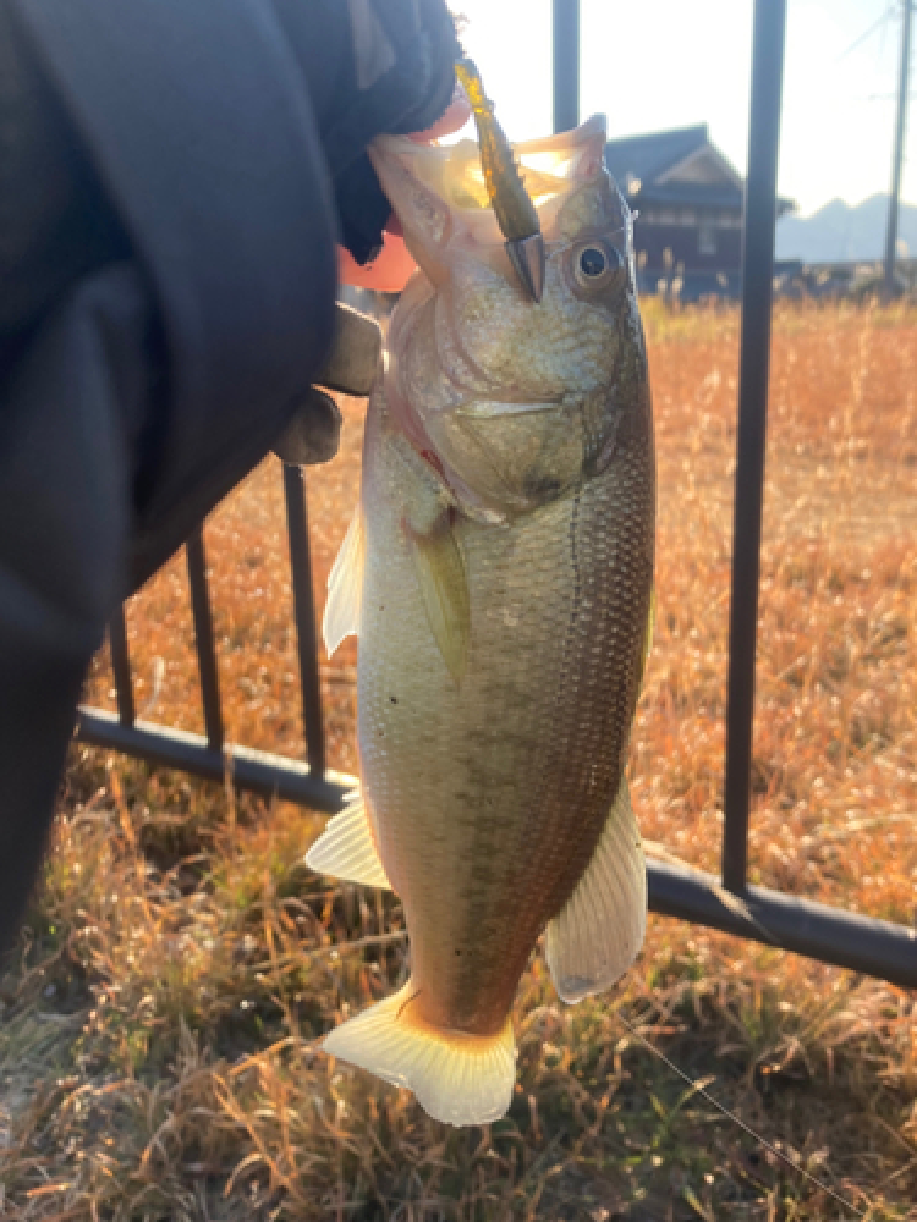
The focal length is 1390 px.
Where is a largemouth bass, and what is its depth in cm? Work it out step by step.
Location: (500, 617)
Edge pixels: (470, 1123), (522, 147)
Apparent size = sqrt((522 - 470)^2 + (1123 - 147)^2) = 977 px
Physical size ≈ 29.2 cm
Depth = focal length * physical size / apparent size = 1390 * 29.2 / 977 = 41.5 cm
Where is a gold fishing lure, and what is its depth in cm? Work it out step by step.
Location: (504, 186)
Edge pixels: (465, 59), (539, 299)
Apparent size = sqrt((539 - 465)^2 + (299 - 59)^2) = 251 px
Physical size ≈ 6.7 cm
Depth = focal length * physical size / apparent size = 1390 * 6.7 / 251 = 37.1 cm
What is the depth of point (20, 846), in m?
0.33
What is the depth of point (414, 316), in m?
0.42
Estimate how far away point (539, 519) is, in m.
0.41
